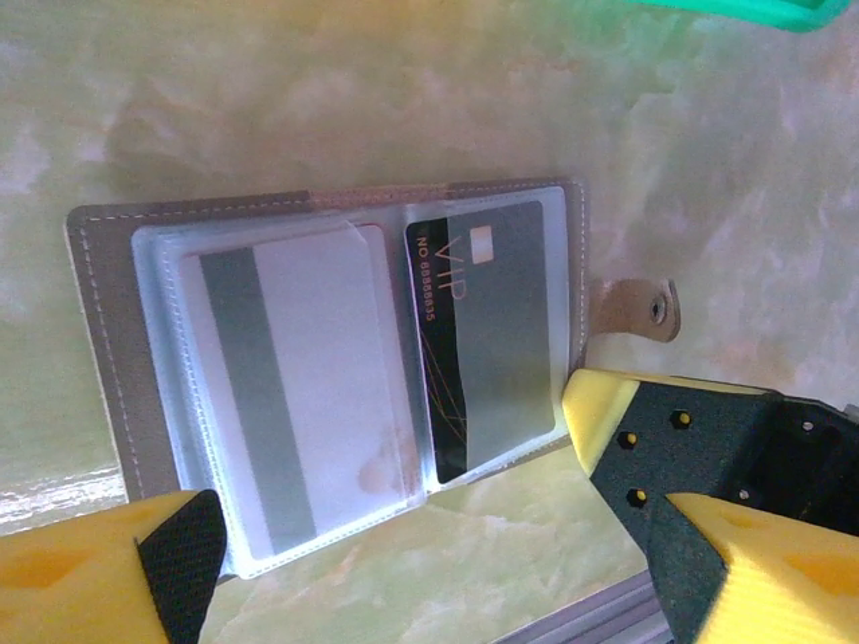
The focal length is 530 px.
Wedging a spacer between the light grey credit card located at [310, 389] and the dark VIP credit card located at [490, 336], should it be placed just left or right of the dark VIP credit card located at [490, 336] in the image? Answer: left
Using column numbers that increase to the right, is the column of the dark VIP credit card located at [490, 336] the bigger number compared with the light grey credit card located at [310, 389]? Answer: yes
